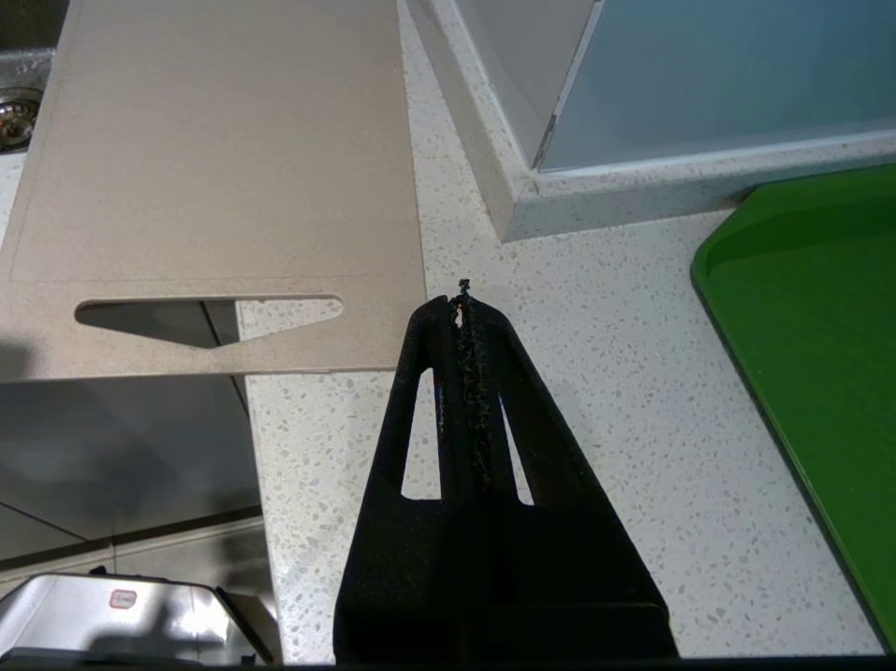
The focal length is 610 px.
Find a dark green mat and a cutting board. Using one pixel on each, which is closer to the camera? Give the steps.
Dark green mat: at (875, 374), depth ≈ 35.1 cm
Cutting board: at (220, 178), depth ≈ 39.1 cm
Depths: 35.1 < 39.1
Answer: dark green mat
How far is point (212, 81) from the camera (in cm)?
43.9
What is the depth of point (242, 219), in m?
0.375
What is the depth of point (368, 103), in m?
0.438
